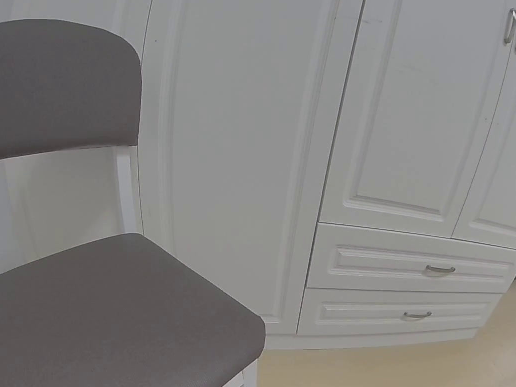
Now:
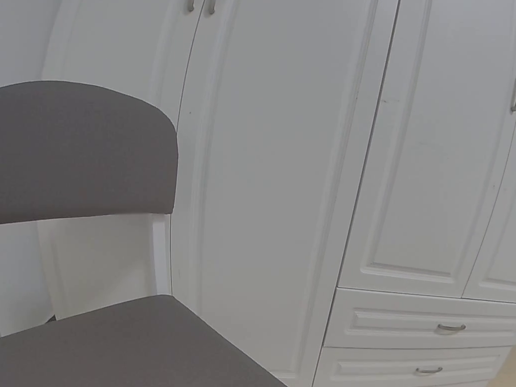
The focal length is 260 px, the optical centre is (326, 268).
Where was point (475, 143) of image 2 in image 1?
[466, 72]
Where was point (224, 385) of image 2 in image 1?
[185, 313]
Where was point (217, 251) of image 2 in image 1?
[188, 186]
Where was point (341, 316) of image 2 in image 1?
[324, 253]
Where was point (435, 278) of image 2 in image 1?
[422, 215]
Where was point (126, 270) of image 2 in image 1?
[96, 215]
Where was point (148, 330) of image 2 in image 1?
[111, 264]
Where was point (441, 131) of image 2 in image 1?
[428, 56]
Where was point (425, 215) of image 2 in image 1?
[412, 145]
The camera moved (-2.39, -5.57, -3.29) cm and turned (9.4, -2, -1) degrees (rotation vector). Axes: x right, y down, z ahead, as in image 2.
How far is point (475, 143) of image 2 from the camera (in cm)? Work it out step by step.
Match in image 1: (466, 72)
Lens distortion: too large to triangulate
Estimated depth: about 55.8 cm
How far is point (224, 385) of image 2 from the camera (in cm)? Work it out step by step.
Match in image 1: (185, 313)
Lens distortion: too large to triangulate
Estimated depth: about 30.0 cm
